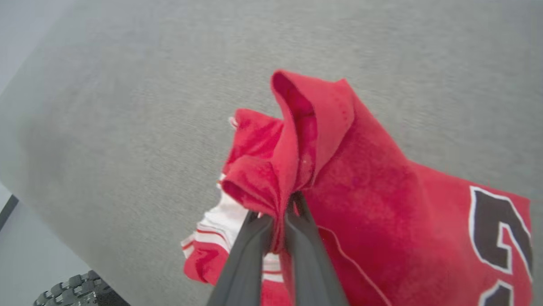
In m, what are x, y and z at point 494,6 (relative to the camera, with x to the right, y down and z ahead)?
(0.238, -0.155, 0.216)

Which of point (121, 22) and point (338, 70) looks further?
point (121, 22)

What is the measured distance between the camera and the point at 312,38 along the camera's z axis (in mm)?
242

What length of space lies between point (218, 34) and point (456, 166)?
29.0cm

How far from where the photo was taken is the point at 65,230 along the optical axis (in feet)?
0.81

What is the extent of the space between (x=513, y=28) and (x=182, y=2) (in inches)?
16.28

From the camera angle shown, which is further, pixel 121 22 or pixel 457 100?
pixel 121 22

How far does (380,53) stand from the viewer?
8.59 inches

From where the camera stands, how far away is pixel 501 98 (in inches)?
7.13

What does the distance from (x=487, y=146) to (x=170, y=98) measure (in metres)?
0.31

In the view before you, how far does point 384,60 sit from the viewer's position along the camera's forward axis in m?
0.21

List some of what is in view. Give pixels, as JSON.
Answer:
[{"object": "garment", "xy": [367, 190]}]

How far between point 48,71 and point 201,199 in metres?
0.39

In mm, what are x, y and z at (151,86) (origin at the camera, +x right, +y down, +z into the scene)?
(-149, -82, 270)

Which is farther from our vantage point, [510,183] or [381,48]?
[381,48]

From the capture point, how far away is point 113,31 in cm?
34.4

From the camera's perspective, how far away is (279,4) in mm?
277

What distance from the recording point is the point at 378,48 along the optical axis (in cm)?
22.1
